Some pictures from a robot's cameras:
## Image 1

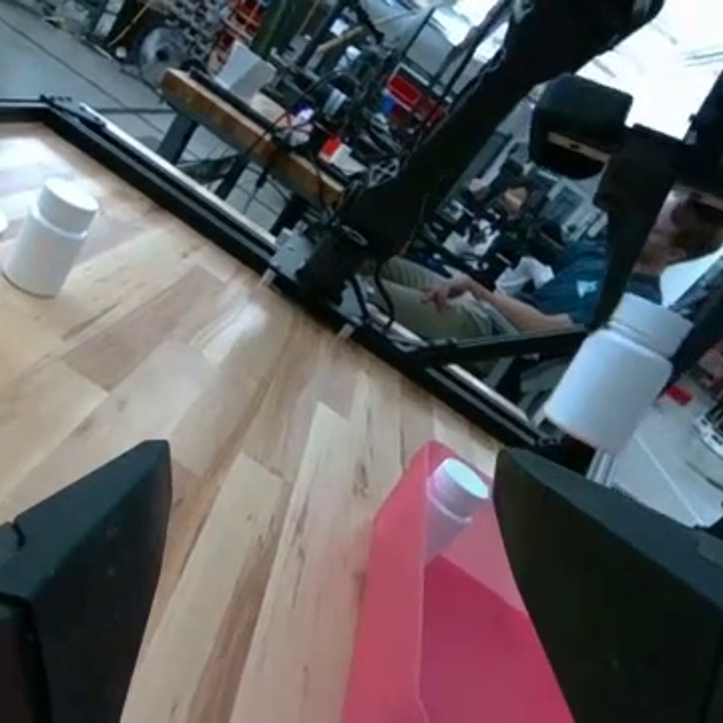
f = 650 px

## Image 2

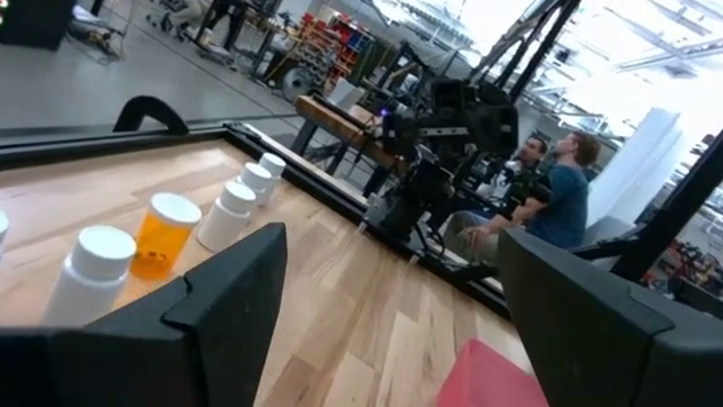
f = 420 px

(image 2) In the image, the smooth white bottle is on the left.
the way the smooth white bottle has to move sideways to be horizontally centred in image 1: left.
